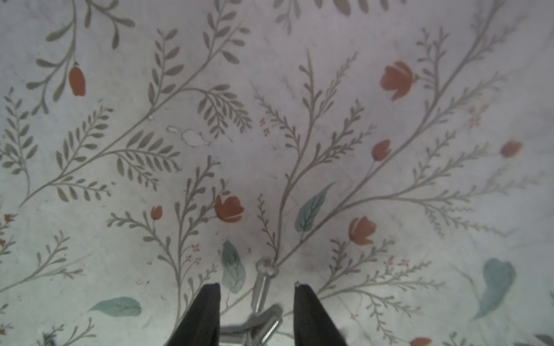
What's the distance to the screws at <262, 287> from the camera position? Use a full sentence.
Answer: Along the camera's viewing axis, the screws at <262, 287> is 11.2 cm out.
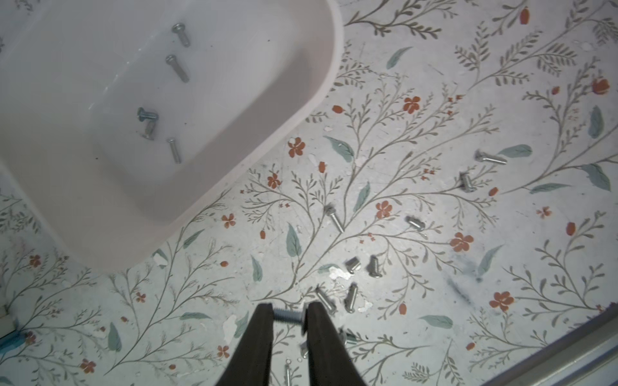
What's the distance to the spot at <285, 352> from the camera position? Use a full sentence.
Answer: Along the camera's viewing axis, the spot at <285, 352> is 21.9 cm out.
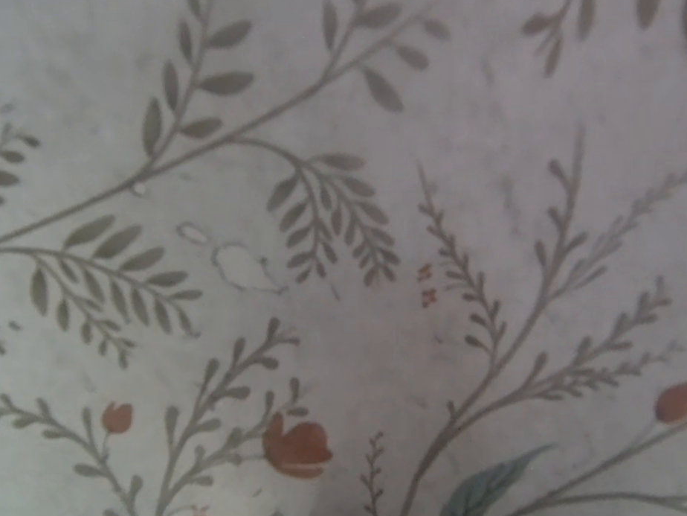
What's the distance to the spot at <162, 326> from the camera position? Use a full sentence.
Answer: Along the camera's viewing axis, the spot at <162, 326> is 8.5 cm out.
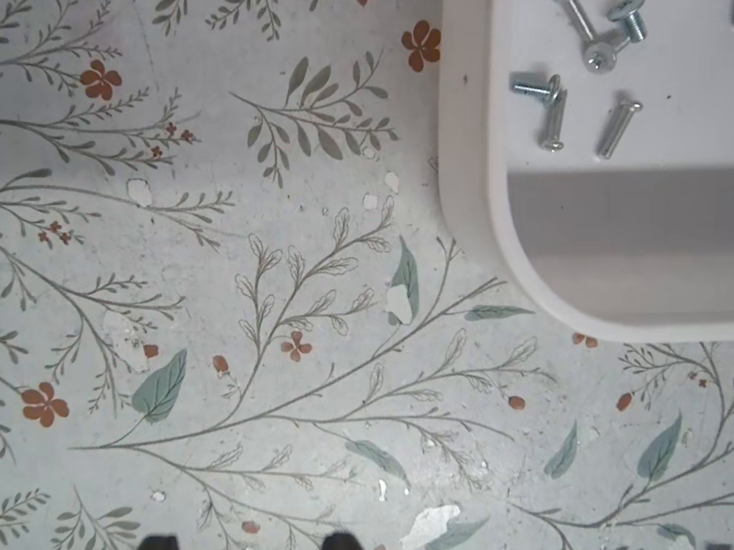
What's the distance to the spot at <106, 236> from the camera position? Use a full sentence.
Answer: Along the camera's viewing axis, the spot at <106, 236> is 18.5 cm out.
